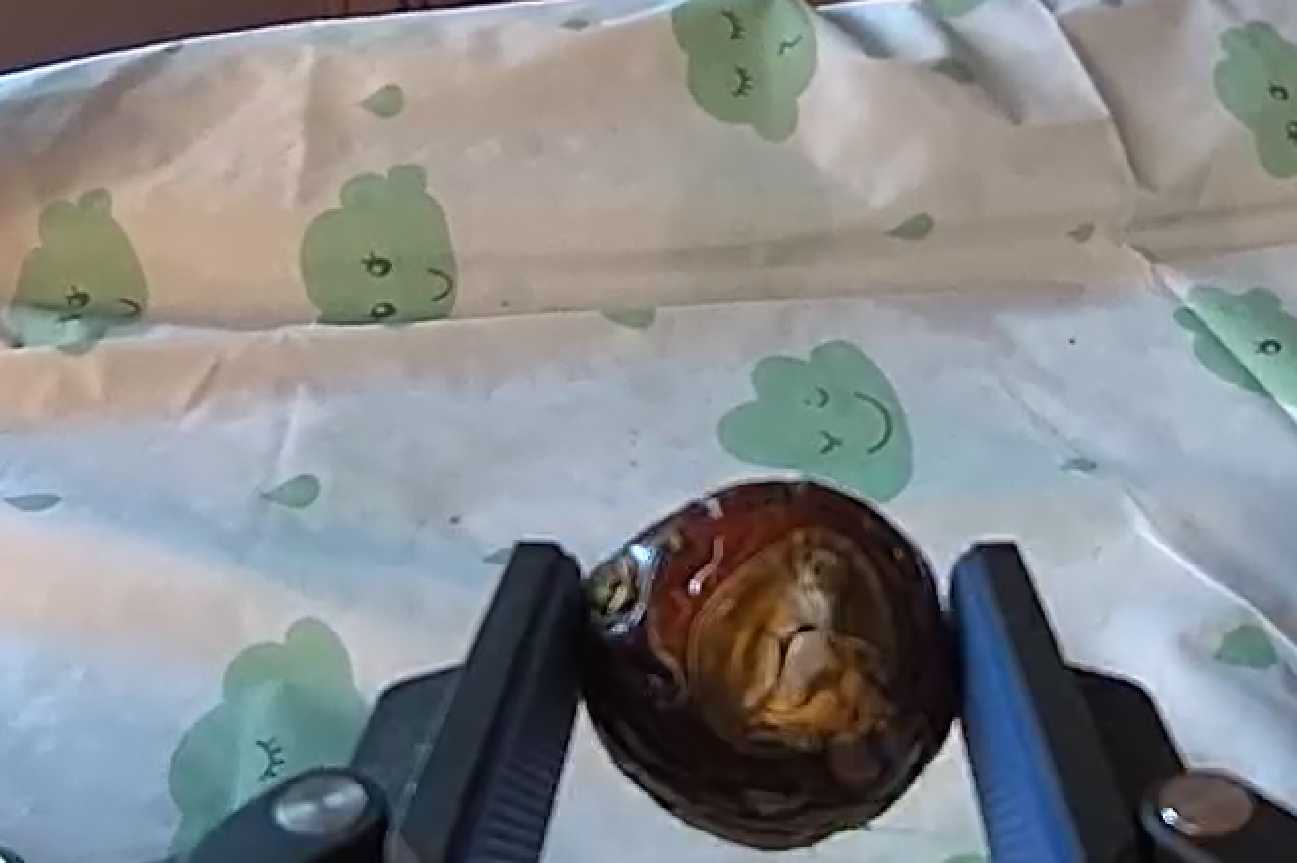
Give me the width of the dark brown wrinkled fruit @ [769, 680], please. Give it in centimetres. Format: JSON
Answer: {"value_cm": 3.5}
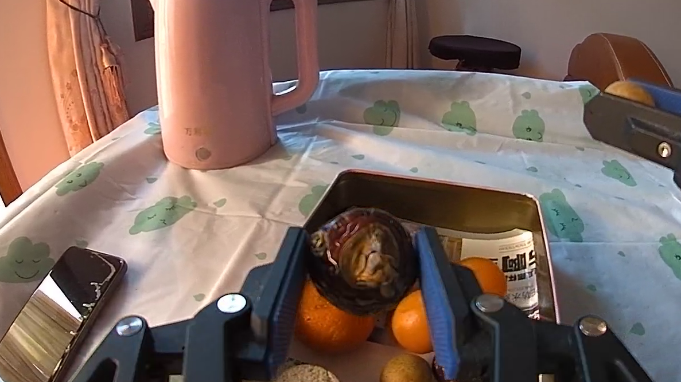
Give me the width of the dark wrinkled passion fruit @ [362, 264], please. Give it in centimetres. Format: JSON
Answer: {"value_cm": 3.4}
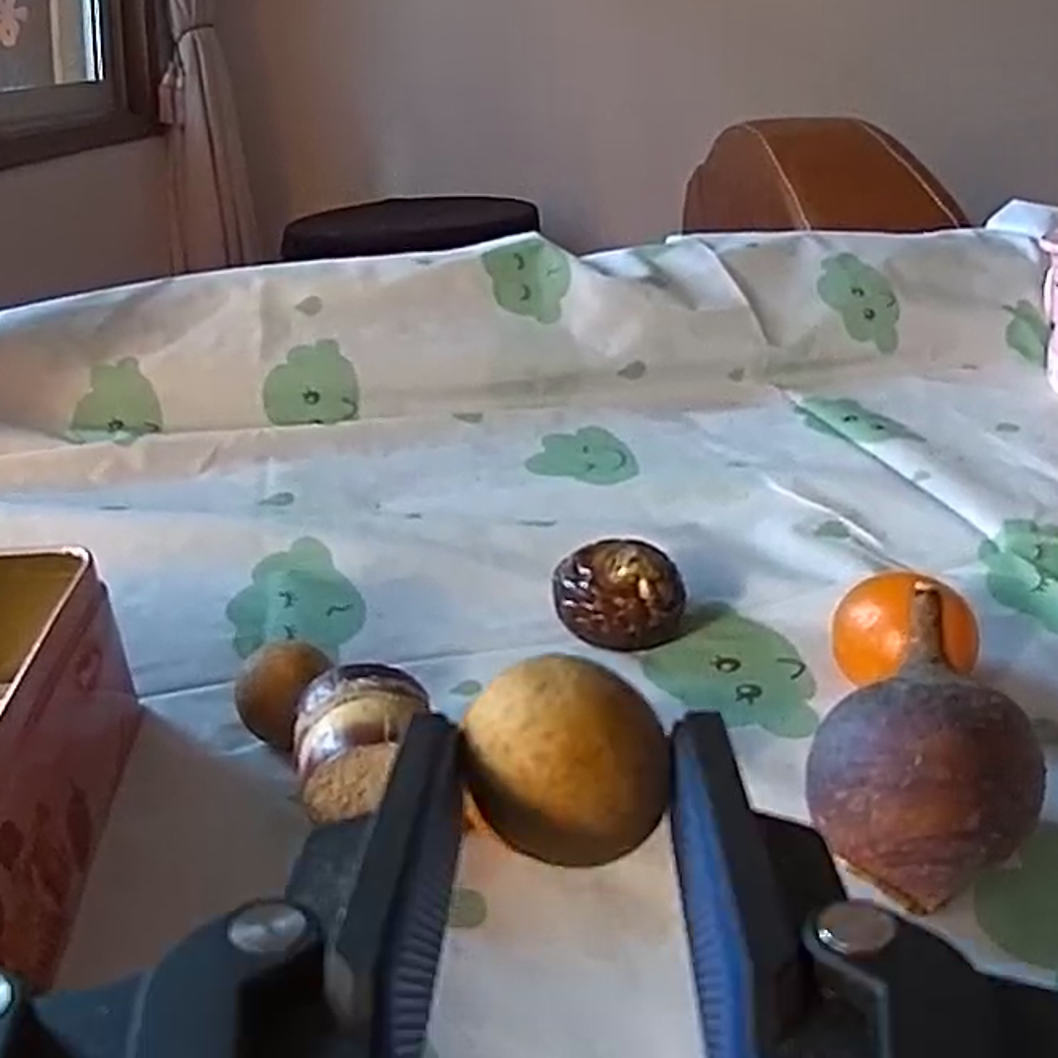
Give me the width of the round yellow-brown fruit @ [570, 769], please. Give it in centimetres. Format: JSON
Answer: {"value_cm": 2.3}
